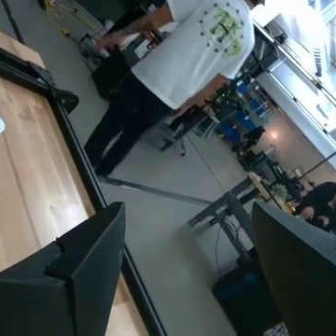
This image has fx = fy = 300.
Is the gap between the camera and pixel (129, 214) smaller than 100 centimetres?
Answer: nope
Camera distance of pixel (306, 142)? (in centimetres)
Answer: Approximately 433.6 centimetres.
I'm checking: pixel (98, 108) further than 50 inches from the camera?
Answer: yep
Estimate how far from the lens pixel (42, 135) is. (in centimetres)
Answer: About 54.5 centimetres.
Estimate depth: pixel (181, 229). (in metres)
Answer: Roughly 2.960 metres from the viewpoint.
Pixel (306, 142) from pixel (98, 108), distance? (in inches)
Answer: Close to 116.6 inches.
